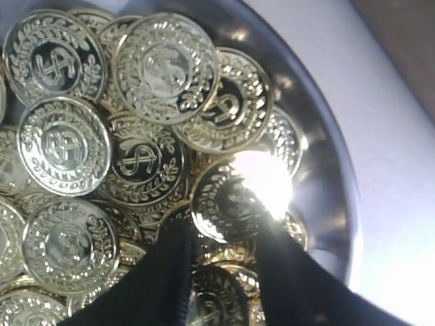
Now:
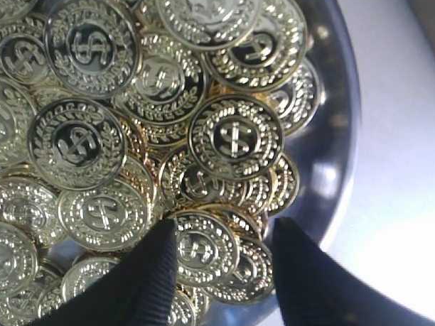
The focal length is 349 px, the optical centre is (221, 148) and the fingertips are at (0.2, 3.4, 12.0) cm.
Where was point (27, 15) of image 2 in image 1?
out of view
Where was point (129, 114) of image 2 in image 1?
[115, 201]
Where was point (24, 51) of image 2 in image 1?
[3, 163]
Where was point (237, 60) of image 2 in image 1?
[207, 124]
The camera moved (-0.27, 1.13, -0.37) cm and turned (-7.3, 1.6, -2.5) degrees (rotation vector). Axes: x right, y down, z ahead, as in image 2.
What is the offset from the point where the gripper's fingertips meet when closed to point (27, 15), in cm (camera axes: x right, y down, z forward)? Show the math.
Same point in image 1: out of view, so can't triangulate
Depth by eye ~ 11.0 cm
Right of the camera = (x - centre x) * depth / focal length = (27 - 221) * 11.0 / 349 = -6.1 cm
Down from the camera = (y - centre y) * depth / focal length = (15 - 148) * 11.0 / 349 = -4.2 cm
Offset = (right, down, depth) - fingertips = (-6.1, -4.2, 11.0) - (0.2, 3.4, 12.0) = (-6.3, -7.6, -1.0) cm
Between the fingers? no
